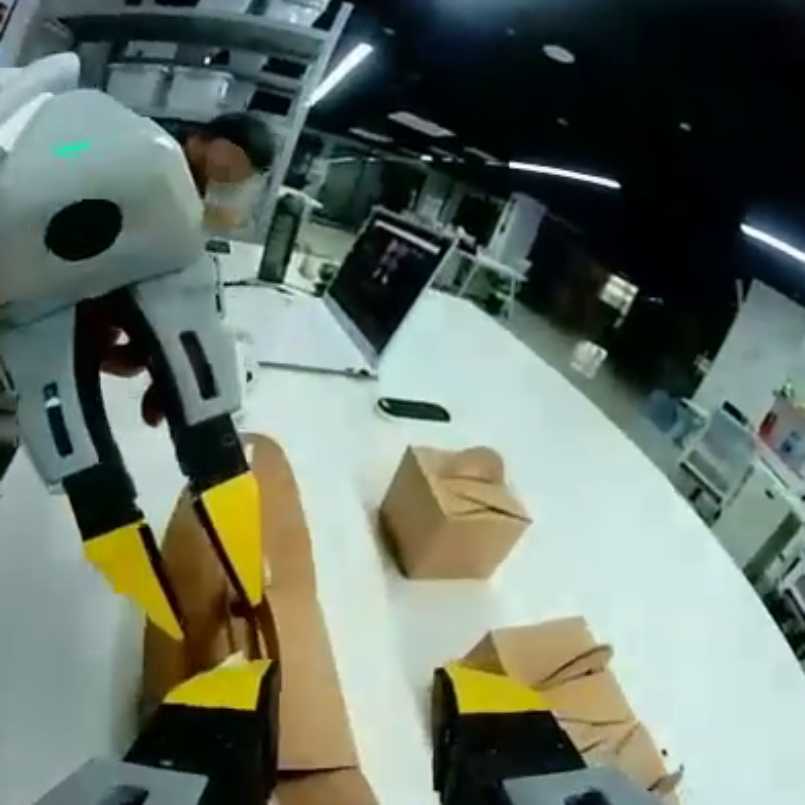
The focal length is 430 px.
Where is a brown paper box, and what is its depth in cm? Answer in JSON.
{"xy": [325, 795], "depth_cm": 14.3}
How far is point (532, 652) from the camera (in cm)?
24.1
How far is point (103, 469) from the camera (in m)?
0.130
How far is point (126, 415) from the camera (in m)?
0.429
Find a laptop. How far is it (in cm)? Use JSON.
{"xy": [341, 329], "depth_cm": 80.9}
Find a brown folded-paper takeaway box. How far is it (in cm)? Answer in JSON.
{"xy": [452, 518], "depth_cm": 33.4}
